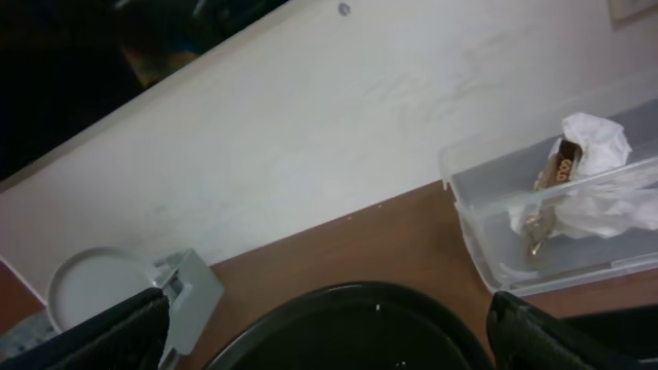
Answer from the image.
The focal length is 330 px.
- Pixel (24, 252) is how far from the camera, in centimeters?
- The distance from the camera to pixel (24, 252) is 85.7 cm.
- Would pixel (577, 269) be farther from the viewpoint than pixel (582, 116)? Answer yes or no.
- No
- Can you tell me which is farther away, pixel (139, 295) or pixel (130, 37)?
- Looking at pixel (139, 295) and pixel (130, 37), the one further back is pixel (130, 37).
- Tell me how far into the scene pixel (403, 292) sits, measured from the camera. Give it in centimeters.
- Along the camera's viewing axis, pixel (403, 292) is 38.0 cm out.
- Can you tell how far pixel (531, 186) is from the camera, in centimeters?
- The distance between the lens and pixel (531, 186) is 47.0 cm.
